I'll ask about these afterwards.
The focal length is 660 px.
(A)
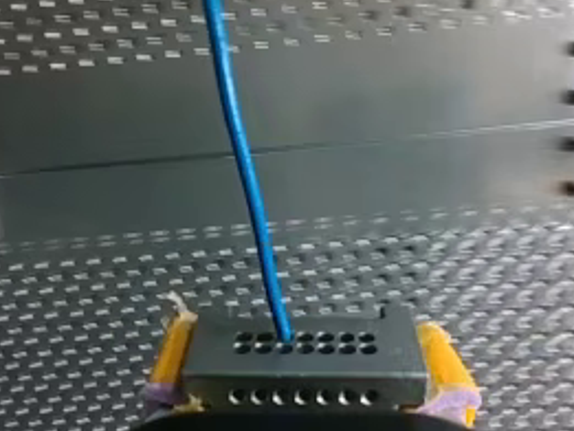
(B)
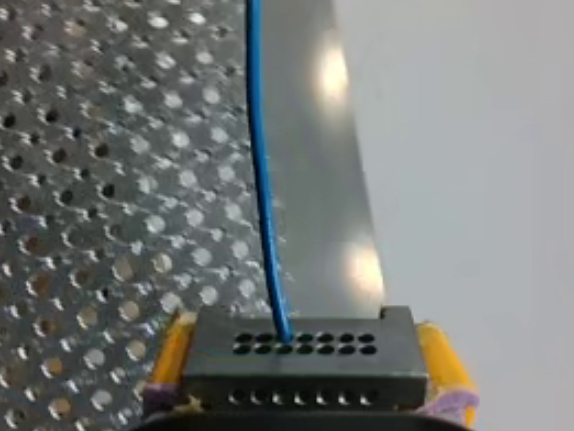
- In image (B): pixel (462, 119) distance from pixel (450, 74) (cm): 2.6
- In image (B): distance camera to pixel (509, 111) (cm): 37.2
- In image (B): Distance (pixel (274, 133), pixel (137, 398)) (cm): 15.1
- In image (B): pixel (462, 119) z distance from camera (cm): 36.7
